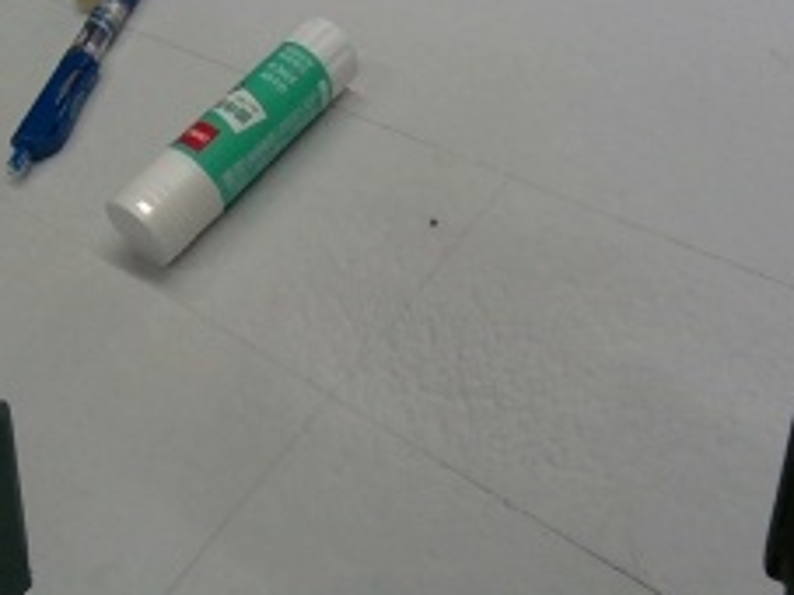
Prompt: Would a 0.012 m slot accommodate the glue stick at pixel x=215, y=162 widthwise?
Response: nope

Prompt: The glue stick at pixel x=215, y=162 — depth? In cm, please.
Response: 22.9 cm

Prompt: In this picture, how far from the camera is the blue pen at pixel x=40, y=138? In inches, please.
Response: 10.7 in

